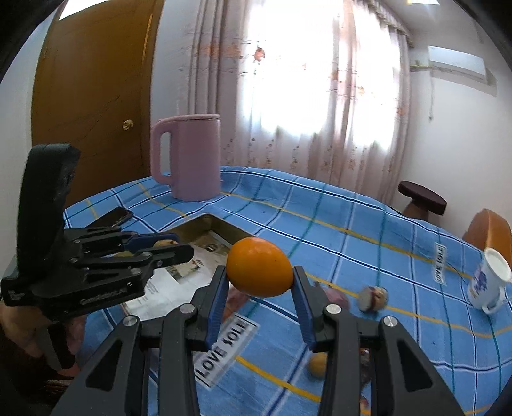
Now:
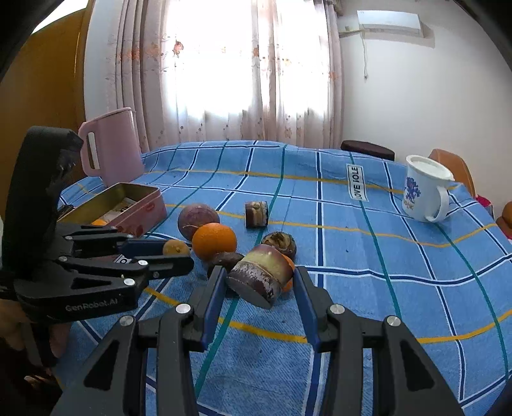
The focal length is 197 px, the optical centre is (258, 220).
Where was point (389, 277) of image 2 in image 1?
[453, 367]
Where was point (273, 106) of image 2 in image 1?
[343, 134]
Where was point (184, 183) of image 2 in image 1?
[280, 226]
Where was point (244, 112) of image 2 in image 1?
[315, 135]
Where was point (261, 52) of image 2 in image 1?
[339, 76]
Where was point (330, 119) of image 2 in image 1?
[392, 156]
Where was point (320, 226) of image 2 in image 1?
[416, 315]
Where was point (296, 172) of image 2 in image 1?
[393, 241]
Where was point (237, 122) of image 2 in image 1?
[307, 144]
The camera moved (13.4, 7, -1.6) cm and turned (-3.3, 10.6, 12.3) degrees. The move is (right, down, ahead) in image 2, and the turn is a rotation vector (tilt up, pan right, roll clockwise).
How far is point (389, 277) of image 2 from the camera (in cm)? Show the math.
Same point in image 1: (453, 367)
Lens distortion: too large to triangulate
Estimated depth ≈ 16.9 cm
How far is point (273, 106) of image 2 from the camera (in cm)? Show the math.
Same point in image 1: (343, 134)
Lens distortion: too large to triangulate
Estimated depth ≈ 142.0 cm
